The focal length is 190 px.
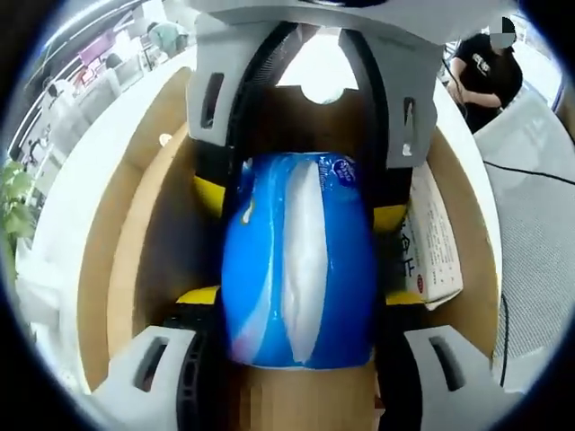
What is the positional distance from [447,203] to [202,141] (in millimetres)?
136

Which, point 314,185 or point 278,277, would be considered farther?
point 314,185

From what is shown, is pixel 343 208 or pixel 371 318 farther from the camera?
pixel 343 208

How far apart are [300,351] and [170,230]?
0.08 metres

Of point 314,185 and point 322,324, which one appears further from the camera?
point 314,185

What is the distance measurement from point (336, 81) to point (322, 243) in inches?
12.81

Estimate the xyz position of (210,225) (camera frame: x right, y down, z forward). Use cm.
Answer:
(-5.4, 1.1, 11.3)

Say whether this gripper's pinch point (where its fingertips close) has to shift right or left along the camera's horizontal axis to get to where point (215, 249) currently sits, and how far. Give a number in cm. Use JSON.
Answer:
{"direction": "left", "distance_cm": 5.1}

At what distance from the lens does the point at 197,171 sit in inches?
3.61

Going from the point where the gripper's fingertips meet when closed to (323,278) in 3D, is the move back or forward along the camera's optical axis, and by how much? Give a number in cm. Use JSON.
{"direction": "back", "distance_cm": 4.4}

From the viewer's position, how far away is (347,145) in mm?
142

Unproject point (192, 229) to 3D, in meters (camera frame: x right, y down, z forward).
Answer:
(-0.058, 0.012, 0.095)

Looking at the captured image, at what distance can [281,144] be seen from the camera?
0.14m

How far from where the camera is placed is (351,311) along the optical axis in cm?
7.5

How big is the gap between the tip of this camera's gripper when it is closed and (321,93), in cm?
27.2

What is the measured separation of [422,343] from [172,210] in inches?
4.85

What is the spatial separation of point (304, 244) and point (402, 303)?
0.195 feet

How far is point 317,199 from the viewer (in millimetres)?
98

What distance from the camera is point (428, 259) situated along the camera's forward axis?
0.08 m

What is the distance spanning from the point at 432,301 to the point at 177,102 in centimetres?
21.3

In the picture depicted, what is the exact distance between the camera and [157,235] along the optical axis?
0.227 ft

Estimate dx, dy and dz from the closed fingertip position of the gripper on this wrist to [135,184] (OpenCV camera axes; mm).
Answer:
(-185, -78, 38)

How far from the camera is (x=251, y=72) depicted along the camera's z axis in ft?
0.19

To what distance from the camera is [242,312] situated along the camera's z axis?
77 mm

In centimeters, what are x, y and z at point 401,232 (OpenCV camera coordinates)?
(6.3, 1.4, 10.1)
